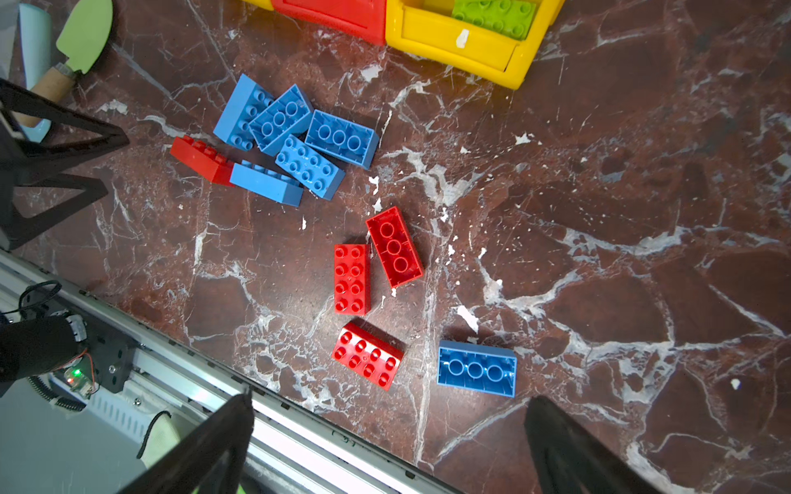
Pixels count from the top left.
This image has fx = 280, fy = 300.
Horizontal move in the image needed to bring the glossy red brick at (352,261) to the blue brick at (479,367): right.
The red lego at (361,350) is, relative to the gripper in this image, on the left.
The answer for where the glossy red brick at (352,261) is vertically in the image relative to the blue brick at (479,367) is up.
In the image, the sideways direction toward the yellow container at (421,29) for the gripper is right.
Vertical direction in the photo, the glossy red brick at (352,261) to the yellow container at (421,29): up.
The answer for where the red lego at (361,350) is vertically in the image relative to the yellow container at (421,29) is down.
